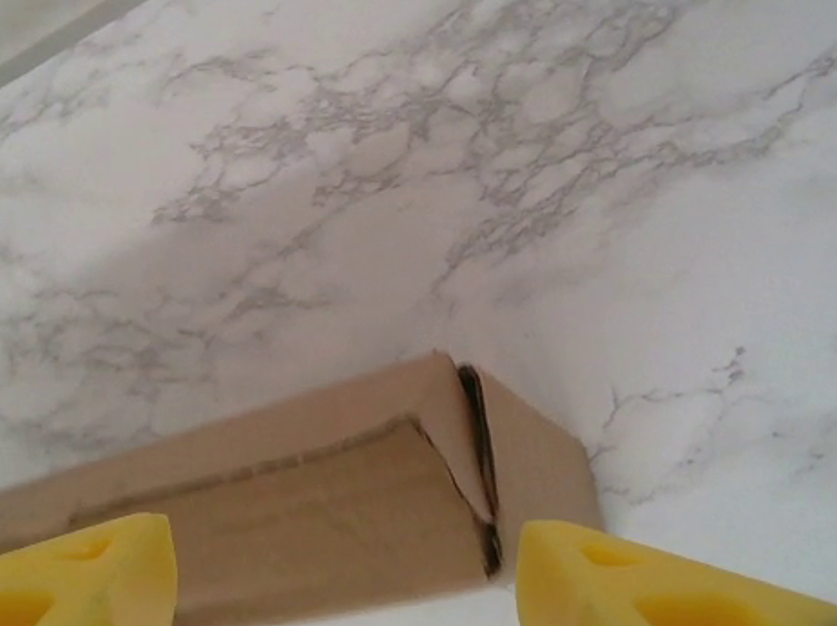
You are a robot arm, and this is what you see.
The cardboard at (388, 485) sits 0.07 m from the gripper's fingertips.
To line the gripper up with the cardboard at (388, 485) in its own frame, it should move 0.01 m to the right and 0.04 m down.
